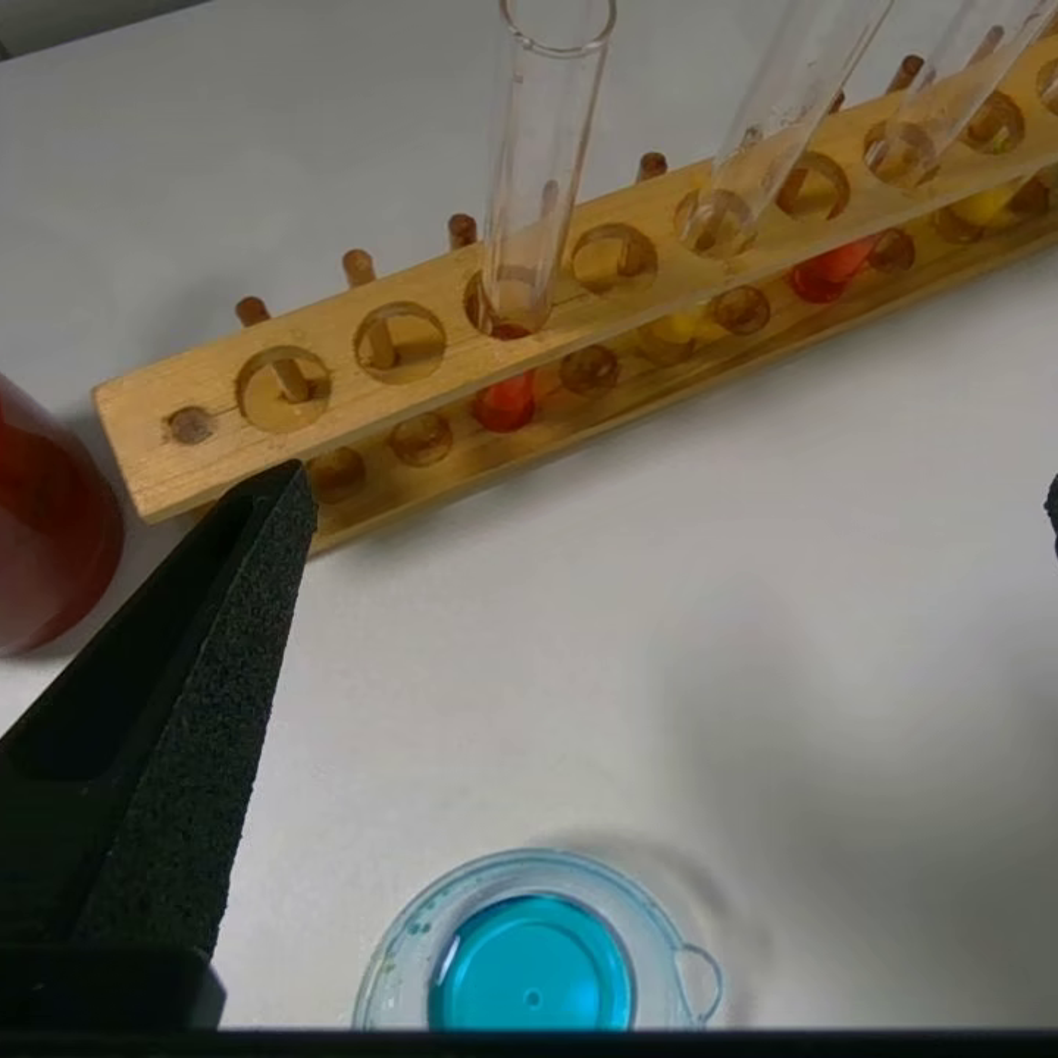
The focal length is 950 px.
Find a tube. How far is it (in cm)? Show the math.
Position in the image: (783, 75)
Edges: (743, 96), (810, 136)
Size in pixels = √((810 − 743)² + (136 − 96)²) = 78 px
Real size ≈ 1.7 cm
Distance from the camera = focal length × real size ÷ size in pixels = 950 × 1.7 ÷ 78 = 20.7 cm
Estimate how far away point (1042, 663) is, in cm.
31.8
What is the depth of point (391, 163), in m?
0.343
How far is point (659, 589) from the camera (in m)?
0.314
